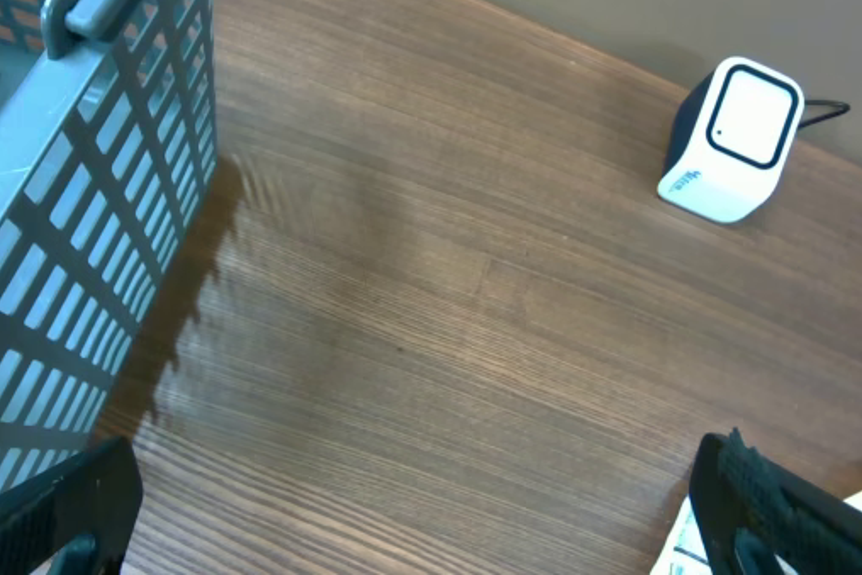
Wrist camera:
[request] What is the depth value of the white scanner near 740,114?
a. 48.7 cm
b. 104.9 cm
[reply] a. 48.7 cm
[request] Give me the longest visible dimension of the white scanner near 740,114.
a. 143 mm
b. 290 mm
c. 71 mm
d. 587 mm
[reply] a. 143 mm
